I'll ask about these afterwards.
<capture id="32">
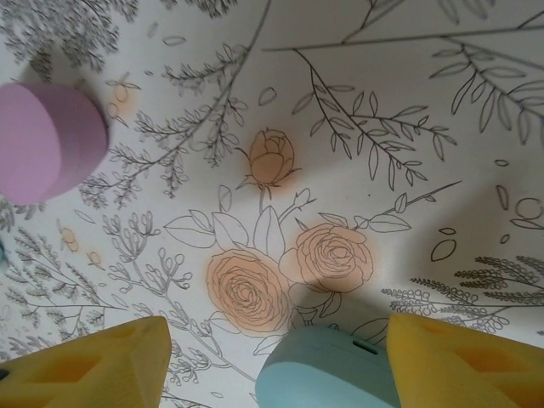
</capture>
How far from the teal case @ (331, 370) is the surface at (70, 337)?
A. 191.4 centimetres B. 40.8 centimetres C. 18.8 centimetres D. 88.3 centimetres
C

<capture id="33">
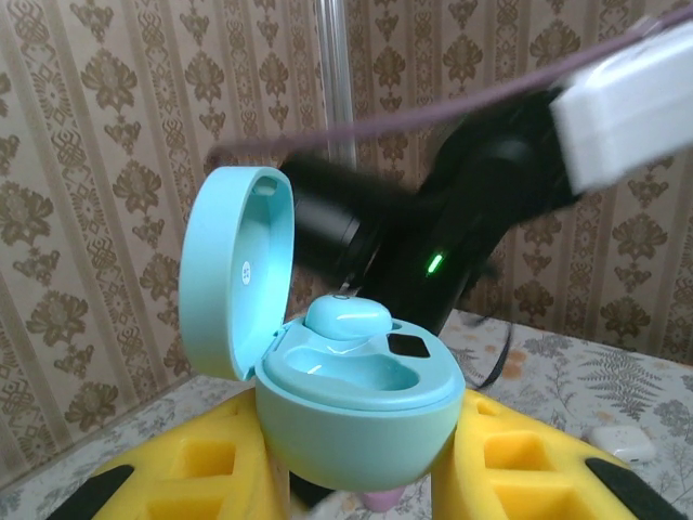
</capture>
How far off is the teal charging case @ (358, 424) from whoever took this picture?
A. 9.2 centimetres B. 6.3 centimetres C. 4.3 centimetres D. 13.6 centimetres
B

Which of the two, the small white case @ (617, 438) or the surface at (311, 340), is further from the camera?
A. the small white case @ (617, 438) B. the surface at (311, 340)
A

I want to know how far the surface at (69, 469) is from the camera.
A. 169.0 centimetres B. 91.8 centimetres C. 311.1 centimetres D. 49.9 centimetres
D

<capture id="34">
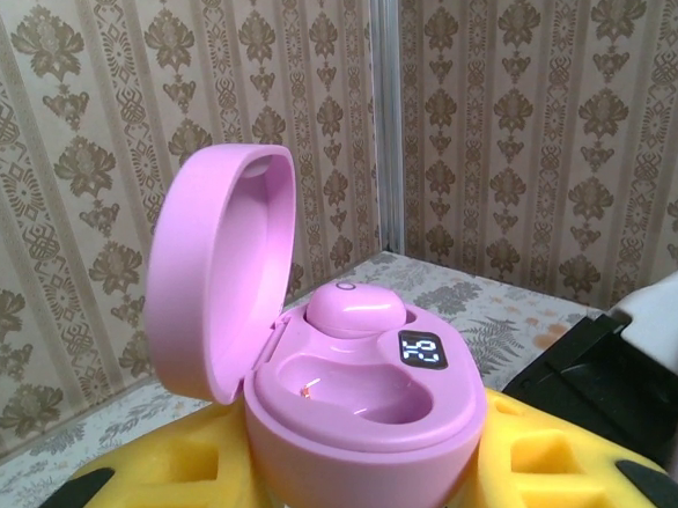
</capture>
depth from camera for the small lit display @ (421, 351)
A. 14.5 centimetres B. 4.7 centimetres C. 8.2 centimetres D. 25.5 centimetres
C

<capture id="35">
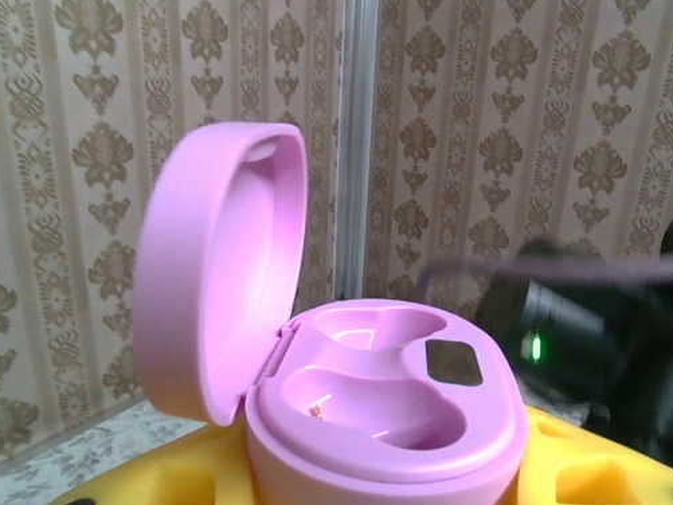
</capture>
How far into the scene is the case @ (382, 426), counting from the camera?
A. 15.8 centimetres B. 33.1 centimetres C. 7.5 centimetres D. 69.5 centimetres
C

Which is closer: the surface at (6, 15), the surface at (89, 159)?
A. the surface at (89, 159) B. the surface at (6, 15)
B

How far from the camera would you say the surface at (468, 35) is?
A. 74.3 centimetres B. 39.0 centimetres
A

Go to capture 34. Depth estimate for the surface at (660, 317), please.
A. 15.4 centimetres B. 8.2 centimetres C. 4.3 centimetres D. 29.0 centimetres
A

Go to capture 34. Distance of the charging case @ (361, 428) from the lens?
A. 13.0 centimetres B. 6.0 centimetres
B

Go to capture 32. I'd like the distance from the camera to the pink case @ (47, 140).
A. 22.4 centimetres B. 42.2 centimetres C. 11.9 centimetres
C

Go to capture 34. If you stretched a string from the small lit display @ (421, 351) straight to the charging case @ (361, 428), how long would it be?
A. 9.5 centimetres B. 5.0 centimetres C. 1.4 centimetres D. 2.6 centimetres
D

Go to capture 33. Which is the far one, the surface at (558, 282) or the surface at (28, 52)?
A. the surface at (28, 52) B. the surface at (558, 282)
B

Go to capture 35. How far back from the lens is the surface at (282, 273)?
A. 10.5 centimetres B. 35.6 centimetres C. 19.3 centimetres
A

